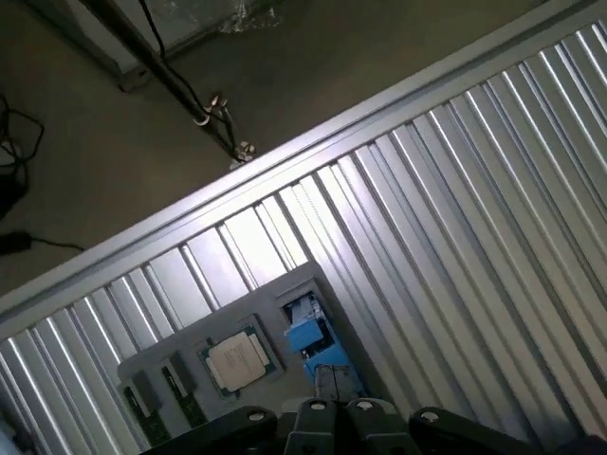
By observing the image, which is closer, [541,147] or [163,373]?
[163,373]

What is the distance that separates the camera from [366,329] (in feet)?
1.11

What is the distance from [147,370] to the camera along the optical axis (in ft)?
1.10

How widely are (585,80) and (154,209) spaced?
1.12 meters

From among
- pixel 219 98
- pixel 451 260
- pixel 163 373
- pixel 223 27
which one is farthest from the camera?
pixel 223 27

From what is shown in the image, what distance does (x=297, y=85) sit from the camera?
1166 mm

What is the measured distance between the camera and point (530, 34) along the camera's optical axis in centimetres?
35.3

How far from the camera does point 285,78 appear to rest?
116.8cm

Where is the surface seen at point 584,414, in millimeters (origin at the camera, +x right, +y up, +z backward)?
(254, -165, -333)

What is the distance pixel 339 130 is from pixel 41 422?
384 mm

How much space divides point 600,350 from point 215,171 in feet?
3.44

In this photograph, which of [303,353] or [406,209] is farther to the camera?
[406,209]

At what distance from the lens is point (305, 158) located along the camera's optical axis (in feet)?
1.15

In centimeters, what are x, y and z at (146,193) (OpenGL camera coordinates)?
(-49.7, 12.1, -118.3)

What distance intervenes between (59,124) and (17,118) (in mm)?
144

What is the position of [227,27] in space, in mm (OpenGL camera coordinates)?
(-225, 607, -1102)

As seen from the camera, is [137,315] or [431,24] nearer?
[137,315]

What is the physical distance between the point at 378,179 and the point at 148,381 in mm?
278

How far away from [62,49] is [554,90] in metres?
1.43

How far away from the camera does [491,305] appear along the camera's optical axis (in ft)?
1.11

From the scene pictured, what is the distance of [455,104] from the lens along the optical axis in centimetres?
34.9

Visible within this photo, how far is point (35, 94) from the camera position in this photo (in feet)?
3.99

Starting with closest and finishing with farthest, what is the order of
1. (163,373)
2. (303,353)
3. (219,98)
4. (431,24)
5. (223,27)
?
(303,353), (163,373), (219,98), (223,27), (431,24)
